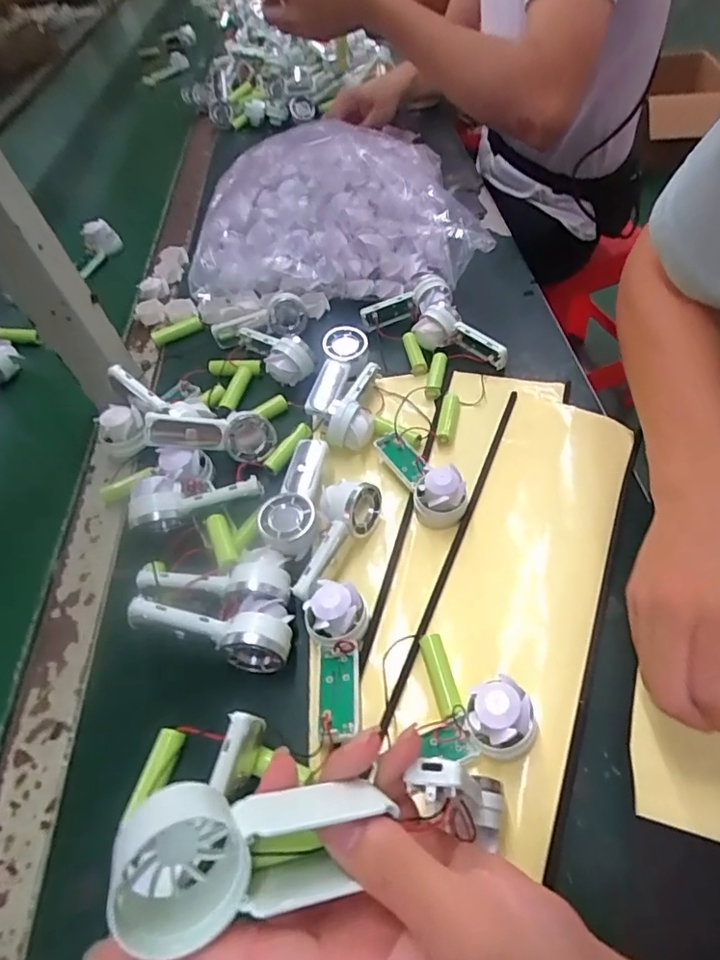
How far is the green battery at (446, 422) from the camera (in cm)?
45.9
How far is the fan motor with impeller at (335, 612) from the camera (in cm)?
34.1
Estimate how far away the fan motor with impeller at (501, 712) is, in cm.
29.7
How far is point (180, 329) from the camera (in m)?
0.54
